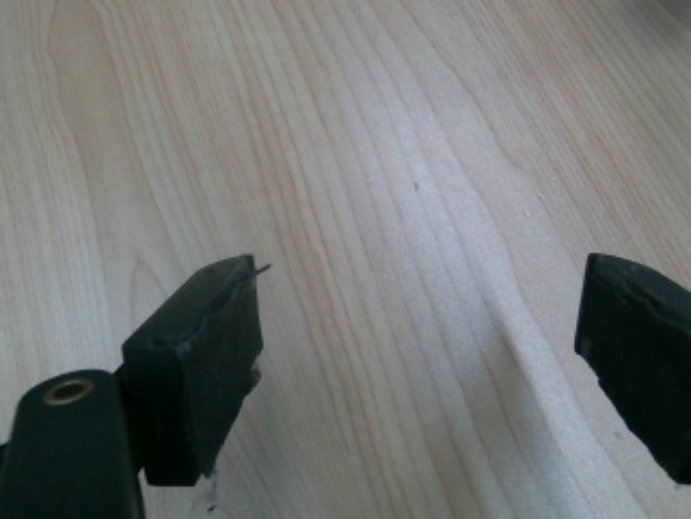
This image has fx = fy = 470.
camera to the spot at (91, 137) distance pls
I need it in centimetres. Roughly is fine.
18
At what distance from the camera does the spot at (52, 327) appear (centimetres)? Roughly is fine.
16
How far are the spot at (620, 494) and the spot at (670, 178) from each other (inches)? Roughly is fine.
4
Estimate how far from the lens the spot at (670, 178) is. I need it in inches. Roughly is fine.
6
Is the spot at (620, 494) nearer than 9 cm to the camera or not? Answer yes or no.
no
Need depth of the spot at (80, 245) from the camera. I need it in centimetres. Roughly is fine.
16
